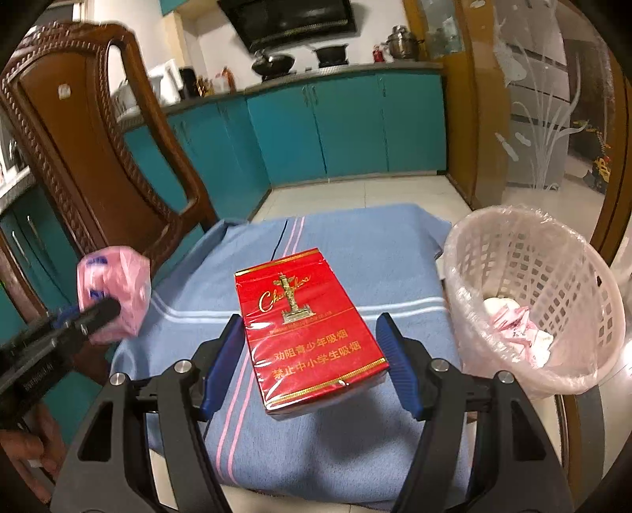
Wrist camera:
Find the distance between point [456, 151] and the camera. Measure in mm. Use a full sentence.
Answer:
The estimated depth of point [456, 151] from the camera is 1198 mm.
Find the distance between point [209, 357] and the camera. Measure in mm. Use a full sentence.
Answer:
The estimated depth of point [209, 357] from the camera is 78 mm.
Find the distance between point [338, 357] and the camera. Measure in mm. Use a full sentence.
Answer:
The estimated depth of point [338, 357] from the camera is 93 mm.
